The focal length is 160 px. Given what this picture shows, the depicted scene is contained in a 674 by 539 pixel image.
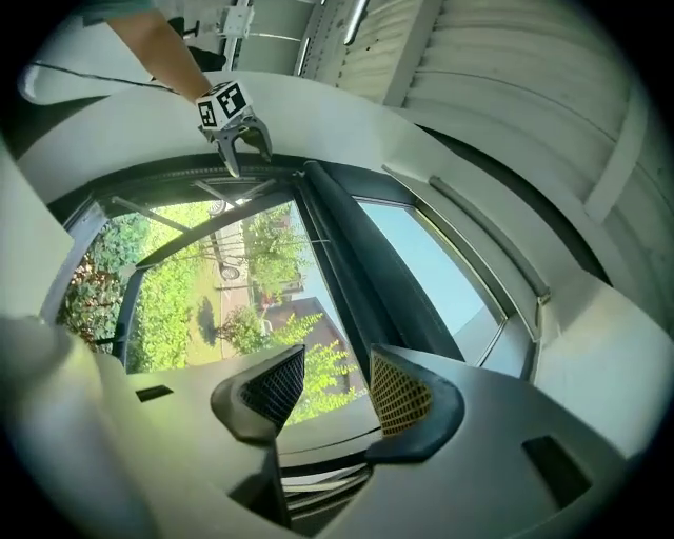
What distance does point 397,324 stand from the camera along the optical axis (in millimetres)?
189

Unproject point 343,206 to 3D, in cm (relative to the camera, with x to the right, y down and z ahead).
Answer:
(1.9, -12.6, 32.2)

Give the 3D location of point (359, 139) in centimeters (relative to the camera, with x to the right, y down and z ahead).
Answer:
(8.6, -44.3, 46.6)

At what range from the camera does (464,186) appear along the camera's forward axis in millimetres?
595

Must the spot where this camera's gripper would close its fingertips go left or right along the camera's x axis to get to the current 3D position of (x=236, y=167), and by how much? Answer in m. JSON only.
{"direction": "left", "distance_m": 0.200}

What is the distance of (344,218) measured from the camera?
30.4cm

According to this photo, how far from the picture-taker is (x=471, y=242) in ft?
1.138

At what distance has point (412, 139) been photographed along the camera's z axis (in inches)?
19.96

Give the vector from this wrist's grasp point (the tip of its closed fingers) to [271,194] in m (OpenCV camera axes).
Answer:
(-0.208, -0.299, 0.386)

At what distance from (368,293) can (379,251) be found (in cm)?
7.4

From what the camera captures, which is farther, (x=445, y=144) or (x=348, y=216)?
(x=445, y=144)

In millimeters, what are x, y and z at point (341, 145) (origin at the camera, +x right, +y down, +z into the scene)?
(24, -414, 470)

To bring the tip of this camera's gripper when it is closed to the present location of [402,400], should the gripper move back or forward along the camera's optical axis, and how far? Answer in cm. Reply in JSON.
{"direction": "back", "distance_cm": 4.8}

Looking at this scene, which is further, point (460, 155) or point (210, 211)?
point (460, 155)

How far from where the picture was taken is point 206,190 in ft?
1.293

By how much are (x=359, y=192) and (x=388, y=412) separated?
71.6 cm

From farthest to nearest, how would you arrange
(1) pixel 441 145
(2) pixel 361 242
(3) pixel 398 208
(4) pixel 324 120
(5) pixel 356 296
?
(3) pixel 398 208 → (1) pixel 441 145 → (4) pixel 324 120 → (2) pixel 361 242 → (5) pixel 356 296

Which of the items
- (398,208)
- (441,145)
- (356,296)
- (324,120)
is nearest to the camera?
(356,296)

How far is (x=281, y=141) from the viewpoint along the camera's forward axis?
401mm

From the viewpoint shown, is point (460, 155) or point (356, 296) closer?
point (356, 296)

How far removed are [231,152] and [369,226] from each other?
31.9 centimetres

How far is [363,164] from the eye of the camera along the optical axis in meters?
0.550

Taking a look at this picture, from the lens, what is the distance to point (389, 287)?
0.215 meters

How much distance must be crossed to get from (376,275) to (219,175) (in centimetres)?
50.8

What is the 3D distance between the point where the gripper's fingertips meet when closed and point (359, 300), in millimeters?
116

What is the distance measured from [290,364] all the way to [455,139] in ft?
3.589

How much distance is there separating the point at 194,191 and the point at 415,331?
2.152 feet
